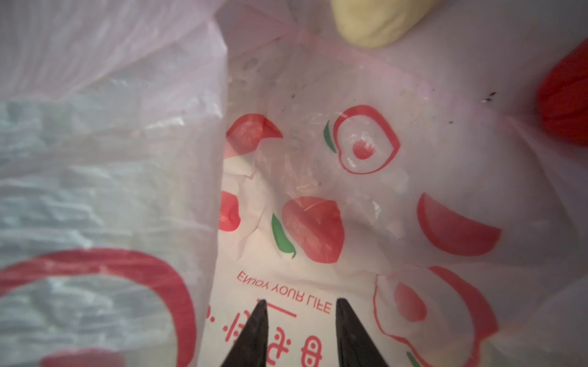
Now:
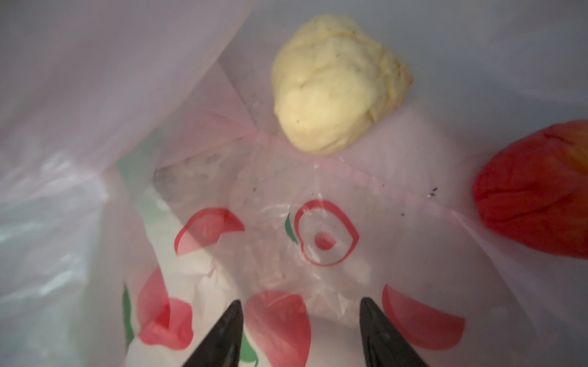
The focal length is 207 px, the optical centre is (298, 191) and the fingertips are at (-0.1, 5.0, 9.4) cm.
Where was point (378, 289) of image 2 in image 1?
[415, 198]
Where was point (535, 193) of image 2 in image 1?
out of view
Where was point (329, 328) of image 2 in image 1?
[361, 233]
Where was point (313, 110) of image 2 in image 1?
out of view
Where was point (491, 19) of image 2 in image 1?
out of view
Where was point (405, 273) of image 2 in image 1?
[445, 182]
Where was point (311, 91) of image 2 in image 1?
out of view
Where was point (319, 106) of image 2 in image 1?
out of view
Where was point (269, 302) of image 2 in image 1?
[306, 207]
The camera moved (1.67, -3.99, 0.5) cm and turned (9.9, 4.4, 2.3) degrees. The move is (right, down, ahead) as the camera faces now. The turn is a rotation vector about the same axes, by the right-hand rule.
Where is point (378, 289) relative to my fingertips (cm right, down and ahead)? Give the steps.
Match in image 1: (415, 198)
Lens distortion: small, but non-square pixels can throw off triangulation
Depth ≈ 15.6 cm
Right of the camera ≈ 6.0 cm
Down from the camera ≈ 6.9 cm
Offset = (right, down, depth) − fingertips = (6.0, 6.9, 15.6) − (-0.1, 5.0, 9.4) = (6.1, 1.9, 6.2) cm
If I closed now, would that point be between the fingertips? no
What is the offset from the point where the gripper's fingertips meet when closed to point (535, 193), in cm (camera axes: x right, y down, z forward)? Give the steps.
Match in image 1: out of view, so can't triangulate
Depth ≈ 10.9 cm
Right of the camera = (x − centre x) × depth ÷ focal length = (535 − 298) × 10.9 ÷ 207 = 12.5 cm
Down from the camera = (y − centre y) × depth ÷ focal length = (193 − 191) × 10.9 ÷ 207 = 0.1 cm
Offset = (right, down, depth) − fingertips = (12.5, 0.1, 10.9) − (-0.1, 5.0, 9.4) = (12.6, -4.9, 1.5) cm
If I closed now, would that point be between the fingertips? no
